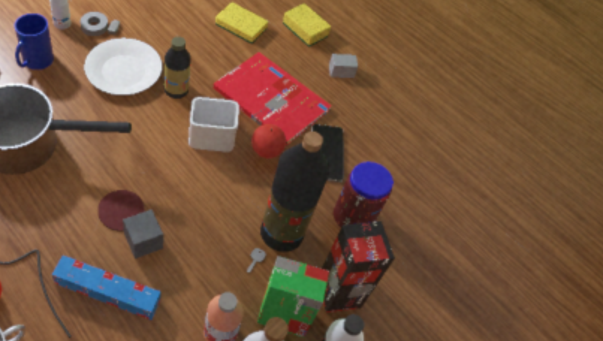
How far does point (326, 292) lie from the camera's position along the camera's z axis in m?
1.20

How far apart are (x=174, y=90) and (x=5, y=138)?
1.265 feet

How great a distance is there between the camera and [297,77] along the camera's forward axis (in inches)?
61.08

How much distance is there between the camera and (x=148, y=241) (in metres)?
1.17

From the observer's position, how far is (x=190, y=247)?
124.0 centimetres

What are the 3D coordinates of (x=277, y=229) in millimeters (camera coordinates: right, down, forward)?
(-47, 111, 1212)

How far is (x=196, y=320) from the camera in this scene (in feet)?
3.80

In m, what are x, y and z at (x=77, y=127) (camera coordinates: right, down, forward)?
(-0.447, -0.085, 1.228)

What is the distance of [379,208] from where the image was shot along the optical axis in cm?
125.8

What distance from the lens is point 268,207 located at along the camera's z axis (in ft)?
3.94

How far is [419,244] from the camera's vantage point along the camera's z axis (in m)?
1.35

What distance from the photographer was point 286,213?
1.16m

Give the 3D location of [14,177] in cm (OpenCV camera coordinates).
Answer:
(-59.1, 1.5, 124.9)

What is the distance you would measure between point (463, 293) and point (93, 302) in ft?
2.31
